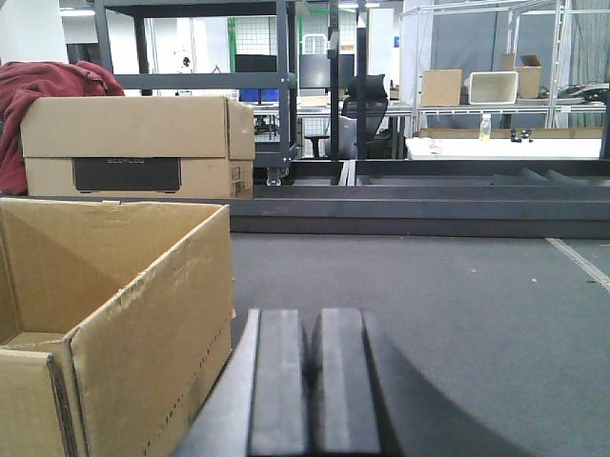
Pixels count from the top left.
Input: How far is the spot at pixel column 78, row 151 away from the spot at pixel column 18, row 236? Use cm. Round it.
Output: 51 centimetres
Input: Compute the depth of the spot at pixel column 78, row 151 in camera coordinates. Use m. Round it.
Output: 1.05 metres
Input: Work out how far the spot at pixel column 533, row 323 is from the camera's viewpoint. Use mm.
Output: 652 millimetres
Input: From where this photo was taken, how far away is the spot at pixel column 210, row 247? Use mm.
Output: 494 millimetres
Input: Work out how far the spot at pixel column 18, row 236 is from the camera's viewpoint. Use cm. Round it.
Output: 59 centimetres
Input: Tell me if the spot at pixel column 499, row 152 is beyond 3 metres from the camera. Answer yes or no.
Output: no
